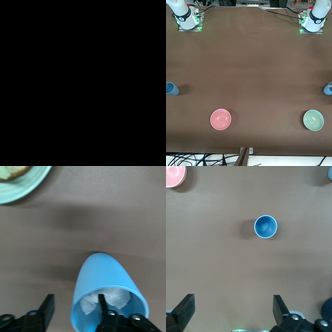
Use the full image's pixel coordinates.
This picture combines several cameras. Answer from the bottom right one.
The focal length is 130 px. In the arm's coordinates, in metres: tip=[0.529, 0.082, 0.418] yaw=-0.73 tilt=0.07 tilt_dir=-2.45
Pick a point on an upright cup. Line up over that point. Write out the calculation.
Upright cup: at (265, 227)
Going straight down, the gripper lands at: (241, 244)
Gap right in the image ~ 0.101 m
Gap up in the image ~ 0.076 m
Image right, in the arm's axes = (cos(yaw), sin(yaw)) = (cos(-0.73), sin(-0.73)) = (0.745, -0.667)
Image up, in the arm's axes = (-sin(yaw), cos(yaw)) = (0.667, 0.745)
Move = gap right * image right + gap up * image up = 0.101 * (0.745, -0.667) + 0.076 * (0.667, 0.745) = (0.126, -0.011) m
Goal = tip + move = (0.529, 0.082) + (0.126, -0.011) = (0.655, 0.071) m
Distance to move = sqrt(0.126**2 + (-0.011)**2) = 0.126 m
Lined up before the move (within 0.02 m)? 0.126 >= 0.02, so no
